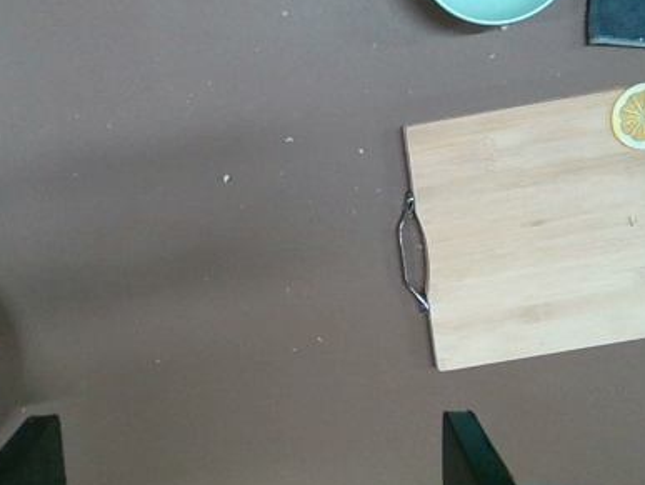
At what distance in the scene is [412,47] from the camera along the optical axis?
548 mm

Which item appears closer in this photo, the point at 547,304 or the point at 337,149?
the point at 337,149

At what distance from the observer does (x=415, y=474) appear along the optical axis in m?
0.674

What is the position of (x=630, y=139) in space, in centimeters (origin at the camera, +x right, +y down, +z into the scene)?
(26.9, -9.1, 56.5)

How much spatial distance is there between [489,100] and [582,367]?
0.278 metres

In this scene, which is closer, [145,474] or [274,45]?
[274,45]

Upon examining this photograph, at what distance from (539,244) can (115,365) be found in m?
0.414

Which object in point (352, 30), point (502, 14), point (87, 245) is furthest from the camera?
point (87, 245)

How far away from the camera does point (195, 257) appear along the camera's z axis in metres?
0.597

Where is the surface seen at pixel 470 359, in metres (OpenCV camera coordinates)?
(0.139, 0.109, 0.626)

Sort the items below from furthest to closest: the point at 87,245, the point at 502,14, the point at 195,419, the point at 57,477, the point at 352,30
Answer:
the point at 195,419, the point at 87,245, the point at 352,30, the point at 502,14, the point at 57,477

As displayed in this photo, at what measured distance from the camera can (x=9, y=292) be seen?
1.968ft

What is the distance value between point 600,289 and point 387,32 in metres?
0.307

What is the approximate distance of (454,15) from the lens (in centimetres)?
54.5

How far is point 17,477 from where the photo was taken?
126mm

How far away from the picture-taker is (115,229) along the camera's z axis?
0.585 m

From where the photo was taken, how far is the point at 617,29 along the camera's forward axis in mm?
545

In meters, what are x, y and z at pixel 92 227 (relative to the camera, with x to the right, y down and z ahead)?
(-0.211, -0.014, 0.583)

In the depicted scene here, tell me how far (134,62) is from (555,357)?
18.88 inches

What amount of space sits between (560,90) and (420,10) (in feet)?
0.469

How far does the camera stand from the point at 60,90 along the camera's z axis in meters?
0.545

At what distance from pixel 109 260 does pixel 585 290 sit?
0.442 metres
